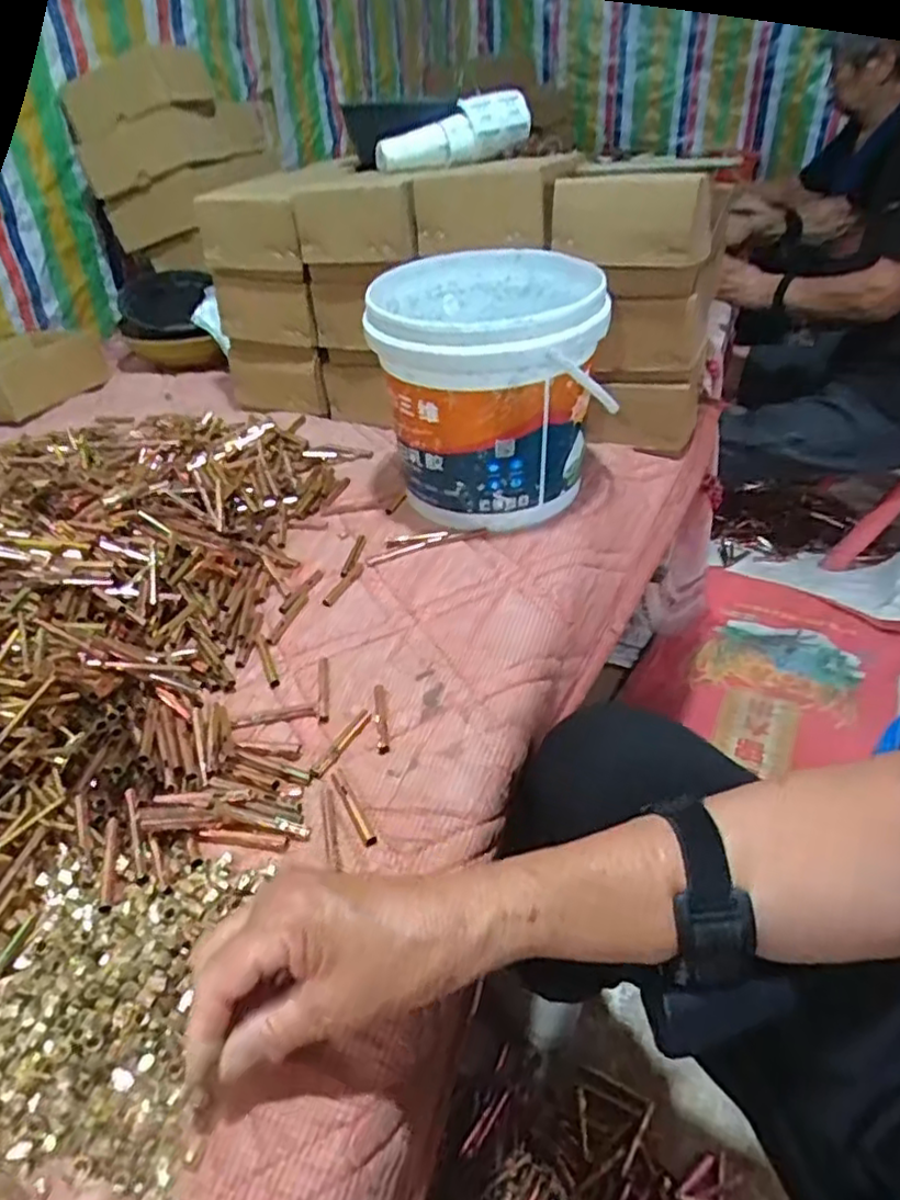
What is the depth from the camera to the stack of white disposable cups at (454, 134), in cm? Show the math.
Edges: (375, 150), (531, 117)
Actual span across the line of sight ≈ 17.5 cm
Apparent span = √((531 − 375)² + (150 − 117)²) = 159 px
Focal length ≈ 710 px
Distance from the camera = focal length × actual span ÷ apparent span = 710 × 17.5 ÷ 159 = 78.1 cm
